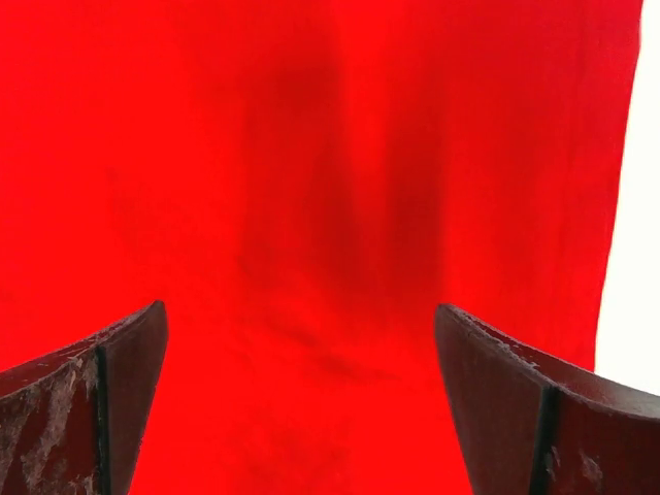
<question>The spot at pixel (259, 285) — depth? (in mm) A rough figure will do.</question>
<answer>201 mm</answer>
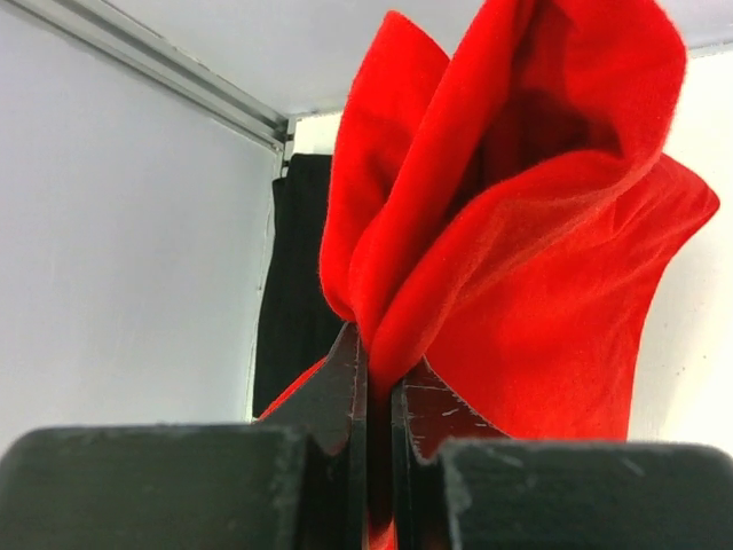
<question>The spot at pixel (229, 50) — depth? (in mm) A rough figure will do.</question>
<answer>427 mm</answer>
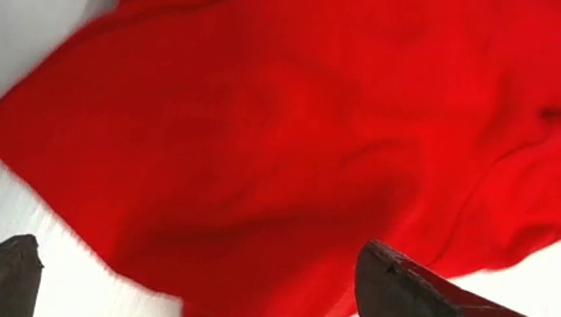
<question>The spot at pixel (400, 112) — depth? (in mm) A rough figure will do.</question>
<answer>236 mm</answer>
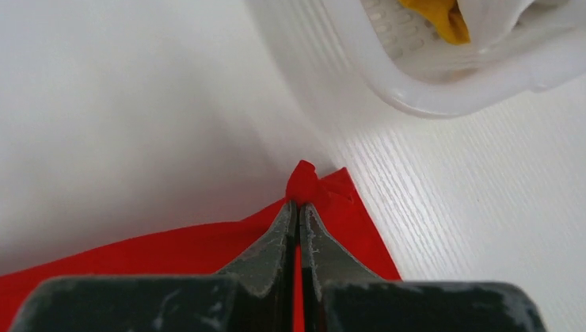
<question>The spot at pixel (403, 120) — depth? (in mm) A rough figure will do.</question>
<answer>235 mm</answer>
